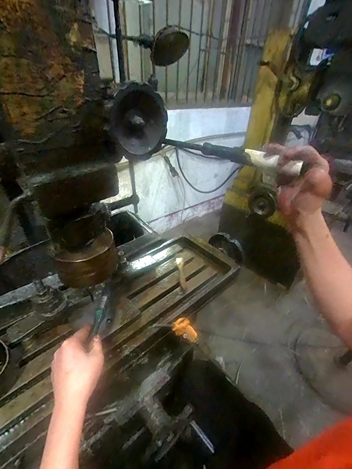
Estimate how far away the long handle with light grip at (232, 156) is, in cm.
38.2
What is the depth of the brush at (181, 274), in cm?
65.3
